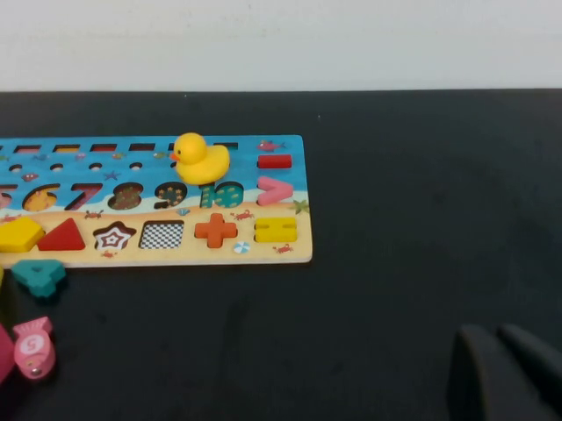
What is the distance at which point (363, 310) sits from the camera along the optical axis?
33.0cm

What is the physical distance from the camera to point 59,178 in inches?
16.34

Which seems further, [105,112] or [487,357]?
[105,112]

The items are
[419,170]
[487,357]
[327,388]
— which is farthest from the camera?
[419,170]

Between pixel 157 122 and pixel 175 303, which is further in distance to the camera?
pixel 157 122

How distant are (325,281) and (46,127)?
1.012ft

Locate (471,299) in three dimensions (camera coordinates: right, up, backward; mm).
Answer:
(125, -52, -336)

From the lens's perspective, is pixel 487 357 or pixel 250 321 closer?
pixel 487 357

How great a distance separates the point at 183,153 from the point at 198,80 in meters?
0.19

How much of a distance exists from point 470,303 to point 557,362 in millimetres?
252

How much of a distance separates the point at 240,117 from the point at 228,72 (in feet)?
0.23

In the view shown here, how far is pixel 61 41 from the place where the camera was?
1.726ft

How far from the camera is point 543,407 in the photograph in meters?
0.08

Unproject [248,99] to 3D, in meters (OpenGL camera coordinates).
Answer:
(-0.025, 0.116, -0.523)

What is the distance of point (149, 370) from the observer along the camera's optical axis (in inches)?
11.60

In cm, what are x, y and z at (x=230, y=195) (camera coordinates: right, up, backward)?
(-3.3, 1.6, -39.6)

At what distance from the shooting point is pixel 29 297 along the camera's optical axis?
33.2 centimetres

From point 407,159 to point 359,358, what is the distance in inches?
7.96

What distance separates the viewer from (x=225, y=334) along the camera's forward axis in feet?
1.04

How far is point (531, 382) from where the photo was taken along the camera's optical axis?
8.7 cm

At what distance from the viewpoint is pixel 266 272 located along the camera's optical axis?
35.5 cm

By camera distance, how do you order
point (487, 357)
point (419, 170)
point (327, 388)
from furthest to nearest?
point (419, 170) > point (327, 388) > point (487, 357)

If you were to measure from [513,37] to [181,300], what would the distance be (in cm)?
40.4
